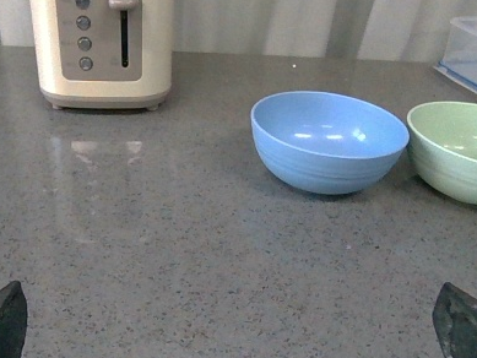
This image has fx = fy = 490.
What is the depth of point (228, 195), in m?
0.425
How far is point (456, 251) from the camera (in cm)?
37.5
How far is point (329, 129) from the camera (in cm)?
49.1
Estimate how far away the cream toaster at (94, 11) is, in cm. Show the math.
Actual size ~ 14.5 cm
Edge pixels: (31, 11), (173, 13)
Size in pixels = sqrt((173 - 31)**2 + (13 - 11)**2) = 142 px
Distance = focal length * actual size / size in pixels = 490 * 14.5 / 142 = 50.0 cm
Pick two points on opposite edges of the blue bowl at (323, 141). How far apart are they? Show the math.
Actual size ~ 11.6 cm
Edge pixels: (253, 129), (397, 157)
Size in pixels = sqrt((397 - 253)**2 + (157 - 129)**2) = 147 px
